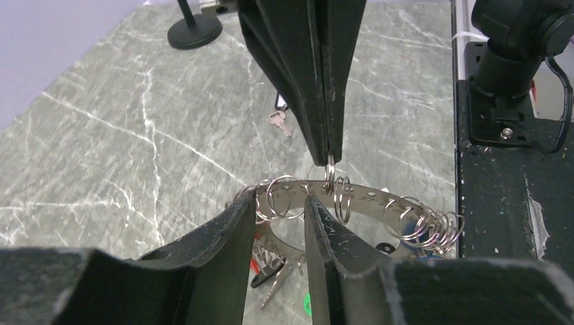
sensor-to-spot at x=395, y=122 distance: 40.3 cm
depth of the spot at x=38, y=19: 56.7 cm
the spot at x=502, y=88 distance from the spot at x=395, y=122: 13.0 cm
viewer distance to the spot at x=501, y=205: 31.1 cm
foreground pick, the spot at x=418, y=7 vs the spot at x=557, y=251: the spot at x=557, y=251
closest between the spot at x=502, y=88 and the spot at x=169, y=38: the spot at x=502, y=88
